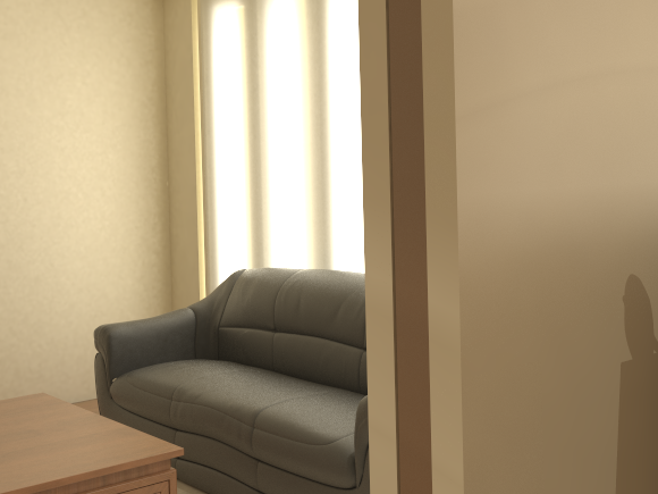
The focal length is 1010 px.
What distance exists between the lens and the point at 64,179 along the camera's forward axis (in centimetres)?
621

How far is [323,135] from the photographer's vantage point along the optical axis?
211 inches

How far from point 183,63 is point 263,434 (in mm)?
3045

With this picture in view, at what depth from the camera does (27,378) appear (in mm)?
6157

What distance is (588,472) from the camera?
0.90 m

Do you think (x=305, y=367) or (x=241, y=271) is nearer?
(x=305, y=367)

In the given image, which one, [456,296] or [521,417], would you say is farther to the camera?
[521,417]

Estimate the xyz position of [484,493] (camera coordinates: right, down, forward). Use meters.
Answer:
(0.12, 0.19, 0.81)

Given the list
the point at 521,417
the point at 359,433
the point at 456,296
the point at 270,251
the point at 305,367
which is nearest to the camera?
the point at 456,296

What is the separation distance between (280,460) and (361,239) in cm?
146

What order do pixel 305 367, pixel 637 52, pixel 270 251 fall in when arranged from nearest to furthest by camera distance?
1. pixel 637 52
2. pixel 305 367
3. pixel 270 251

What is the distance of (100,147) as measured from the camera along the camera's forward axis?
6.35 meters

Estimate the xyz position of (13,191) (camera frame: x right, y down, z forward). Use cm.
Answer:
(-188, -33, 602)

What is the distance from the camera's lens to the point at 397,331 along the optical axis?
840 mm

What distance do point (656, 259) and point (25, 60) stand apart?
18.4 feet

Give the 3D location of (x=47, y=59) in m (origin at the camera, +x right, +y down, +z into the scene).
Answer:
(-1.72, -1.14, 6.09)

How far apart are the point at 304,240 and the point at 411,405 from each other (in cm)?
474

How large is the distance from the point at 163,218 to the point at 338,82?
196cm

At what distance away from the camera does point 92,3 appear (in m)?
6.25

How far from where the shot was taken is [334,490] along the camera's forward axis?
389 centimetres

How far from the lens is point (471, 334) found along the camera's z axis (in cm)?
79

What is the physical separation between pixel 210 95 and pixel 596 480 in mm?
5481

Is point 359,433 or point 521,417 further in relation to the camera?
point 359,433
